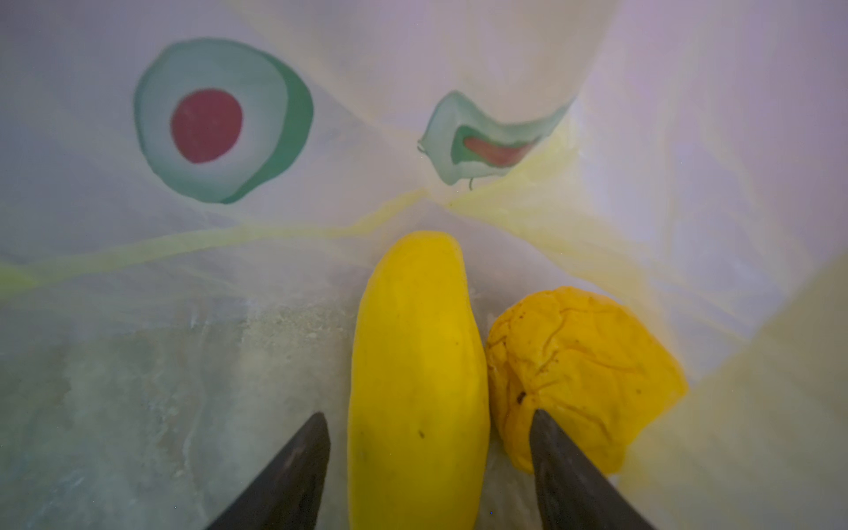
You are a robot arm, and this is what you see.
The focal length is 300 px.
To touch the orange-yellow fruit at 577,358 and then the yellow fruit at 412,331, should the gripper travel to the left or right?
left
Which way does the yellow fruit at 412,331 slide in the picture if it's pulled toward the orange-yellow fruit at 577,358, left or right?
right
